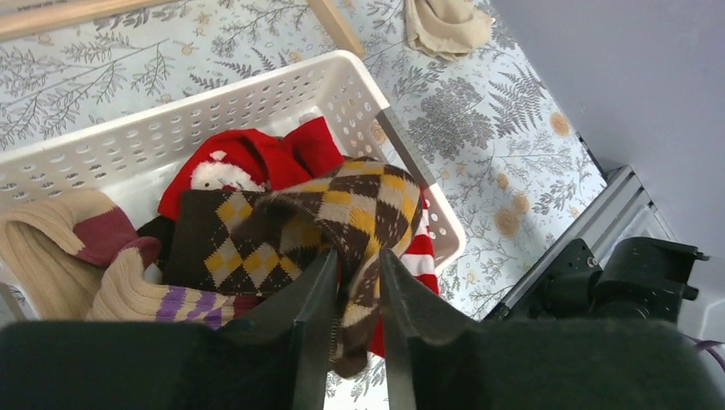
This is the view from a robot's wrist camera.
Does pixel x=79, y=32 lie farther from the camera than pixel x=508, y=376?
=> Yes.
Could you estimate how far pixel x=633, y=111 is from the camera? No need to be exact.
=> 57 centimetres.
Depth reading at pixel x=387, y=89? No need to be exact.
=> 44 centimetres.
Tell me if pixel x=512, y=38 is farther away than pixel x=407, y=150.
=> Yes.
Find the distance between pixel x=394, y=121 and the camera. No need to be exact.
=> 32 centimetres.
